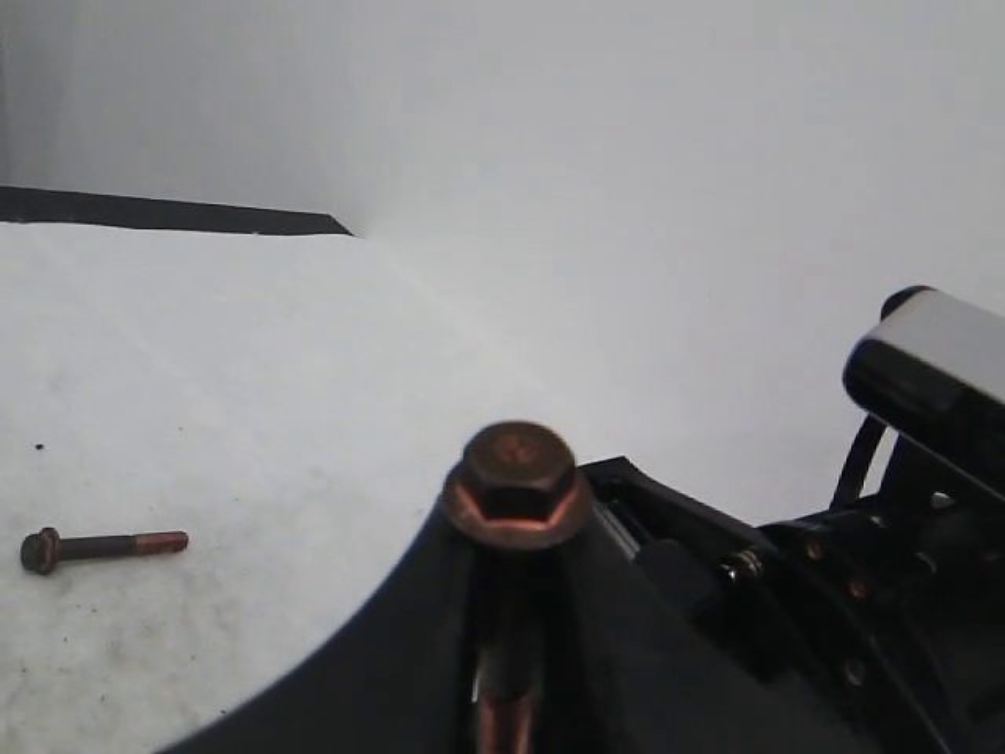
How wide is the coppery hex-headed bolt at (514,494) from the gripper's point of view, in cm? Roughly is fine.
2 cm
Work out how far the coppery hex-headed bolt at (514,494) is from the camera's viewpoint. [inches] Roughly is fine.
The coppery hex-headed bolt at (514,494) sits about 4 in away.
